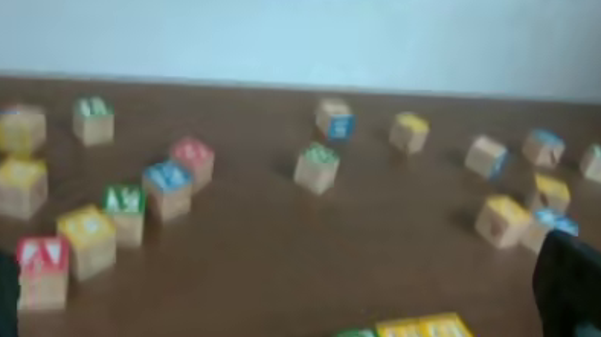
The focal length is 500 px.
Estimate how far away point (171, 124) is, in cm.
54.1
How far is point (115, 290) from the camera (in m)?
0.33
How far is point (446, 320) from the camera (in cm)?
31.3
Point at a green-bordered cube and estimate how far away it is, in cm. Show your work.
Location: (93, 112)
Opposite edges: (93, 98), (93, 144)
Span in pixels = 144 - 98 = 46 px
Physical span: about 4.5 cm
Distance from the camera = focal length * physical span / span in pixels = 500 * 4.5 / 46 = 48.9 cm
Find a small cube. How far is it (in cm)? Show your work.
Location: (41, 250)
Opposite edges: (43, 238), (43, 310)
Span in pixels = 310 - 238 = 72 px
Physical span: about 4.3 cm
Distance from the camera = focal length * physical span / span in pixels = 500 * 4.3 / 72 = 29.9 cm
